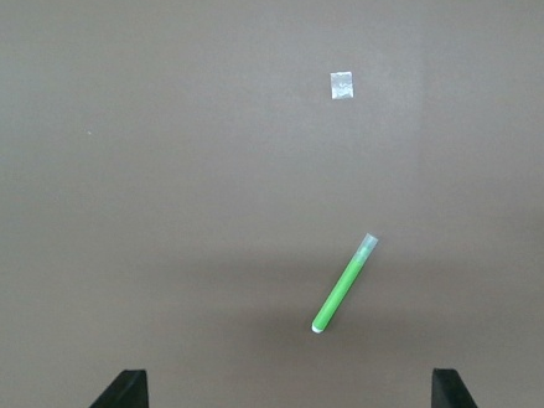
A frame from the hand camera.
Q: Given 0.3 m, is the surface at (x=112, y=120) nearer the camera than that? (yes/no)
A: No.
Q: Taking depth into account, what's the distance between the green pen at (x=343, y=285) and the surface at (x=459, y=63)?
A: ~0.28 m.
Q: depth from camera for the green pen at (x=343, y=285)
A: ~0.55 m.
